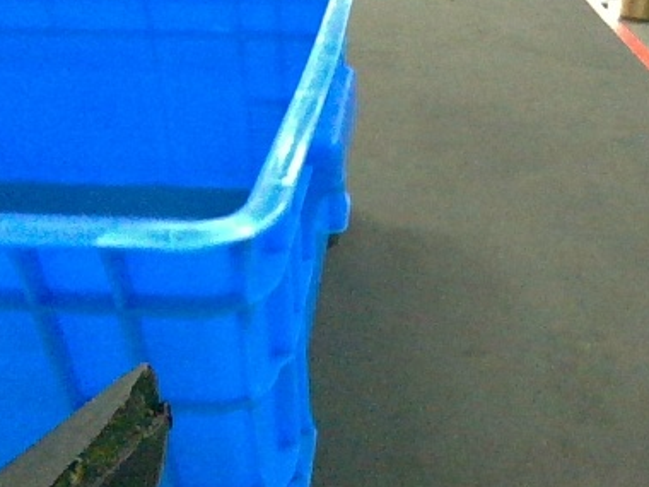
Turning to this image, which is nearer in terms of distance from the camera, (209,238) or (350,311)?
(209,238)

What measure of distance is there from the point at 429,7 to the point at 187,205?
809 millimetres

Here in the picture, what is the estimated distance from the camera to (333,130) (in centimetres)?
33.5

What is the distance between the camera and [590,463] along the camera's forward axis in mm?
332

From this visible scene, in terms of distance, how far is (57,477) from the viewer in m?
0.078

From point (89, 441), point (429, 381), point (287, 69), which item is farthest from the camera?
point (287, 69)

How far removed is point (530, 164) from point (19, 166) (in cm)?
44.2

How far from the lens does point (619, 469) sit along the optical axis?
0.329 metres

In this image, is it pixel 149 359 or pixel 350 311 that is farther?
pixel 350 311

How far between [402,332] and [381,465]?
0.340 ft

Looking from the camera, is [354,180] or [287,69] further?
[354,180]

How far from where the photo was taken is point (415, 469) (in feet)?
1.099

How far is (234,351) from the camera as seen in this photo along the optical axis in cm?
23.6

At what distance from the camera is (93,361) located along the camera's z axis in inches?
9.38

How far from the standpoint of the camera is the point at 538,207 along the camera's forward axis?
562mm

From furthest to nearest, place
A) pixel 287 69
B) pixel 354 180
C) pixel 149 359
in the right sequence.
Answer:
pixel 354 180 → pixel 287 69 → pixel 149 359

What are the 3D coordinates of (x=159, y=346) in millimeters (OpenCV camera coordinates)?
(-54, 34, 232)

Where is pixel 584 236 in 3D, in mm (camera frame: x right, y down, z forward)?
(203, -5, 519)

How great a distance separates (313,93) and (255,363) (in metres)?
0.131

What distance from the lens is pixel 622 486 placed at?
320 millimetres

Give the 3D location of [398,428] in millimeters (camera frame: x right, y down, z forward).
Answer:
(39, 97, 358)

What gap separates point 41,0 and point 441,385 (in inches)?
14.67

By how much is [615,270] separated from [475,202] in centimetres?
13.4
